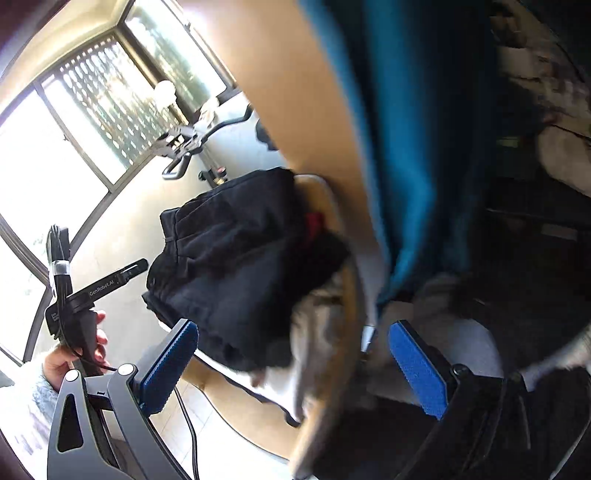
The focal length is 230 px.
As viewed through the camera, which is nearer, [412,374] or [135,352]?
[412,374]

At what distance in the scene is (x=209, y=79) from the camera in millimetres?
1022

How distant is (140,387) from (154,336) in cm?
148.6

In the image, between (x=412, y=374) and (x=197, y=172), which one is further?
(x=197, y=172)

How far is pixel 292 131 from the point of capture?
228mm

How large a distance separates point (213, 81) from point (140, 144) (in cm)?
59.3

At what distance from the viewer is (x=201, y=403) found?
1016 mm

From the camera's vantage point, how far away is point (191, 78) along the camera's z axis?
1.03m

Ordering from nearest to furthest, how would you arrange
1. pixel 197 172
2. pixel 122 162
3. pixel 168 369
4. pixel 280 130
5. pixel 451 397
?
pixel 451 397
pixel 168 369
pixel 280 130
pixel 122 162
pixel 197 172

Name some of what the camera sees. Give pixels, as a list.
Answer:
- teal cloth [406,148]

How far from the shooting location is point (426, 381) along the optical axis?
0.07 meters

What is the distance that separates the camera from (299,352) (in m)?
0.23

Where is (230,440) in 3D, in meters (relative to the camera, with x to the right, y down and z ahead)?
(-0.315, 0.939, 0.807)

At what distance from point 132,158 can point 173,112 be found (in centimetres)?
43.4

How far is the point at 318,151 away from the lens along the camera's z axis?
232 mm

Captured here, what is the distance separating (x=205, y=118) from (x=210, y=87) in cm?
28.4

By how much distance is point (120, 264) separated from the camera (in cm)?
102.3

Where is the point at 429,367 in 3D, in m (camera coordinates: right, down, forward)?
(0.051, 0.043, 0.066)
